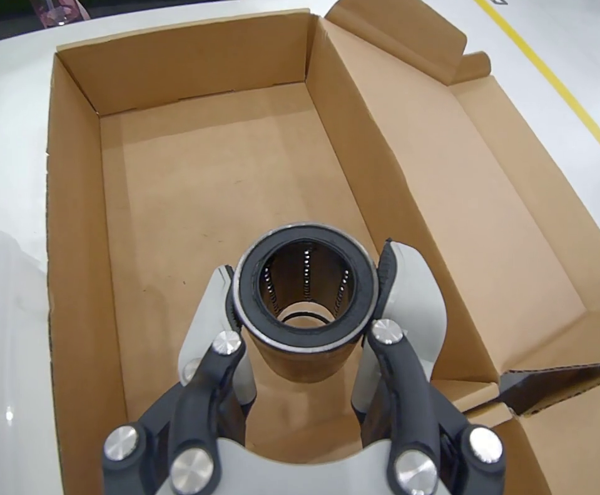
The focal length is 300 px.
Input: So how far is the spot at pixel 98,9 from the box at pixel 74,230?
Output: 76.5 centimetres
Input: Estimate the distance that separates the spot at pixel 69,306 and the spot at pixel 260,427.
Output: 13.5 centimetres
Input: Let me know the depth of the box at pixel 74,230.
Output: 19.7 centimetres
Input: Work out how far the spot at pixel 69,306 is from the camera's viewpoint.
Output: 16.8 centimetres
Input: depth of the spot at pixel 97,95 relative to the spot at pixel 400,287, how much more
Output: 17.4 centimetres
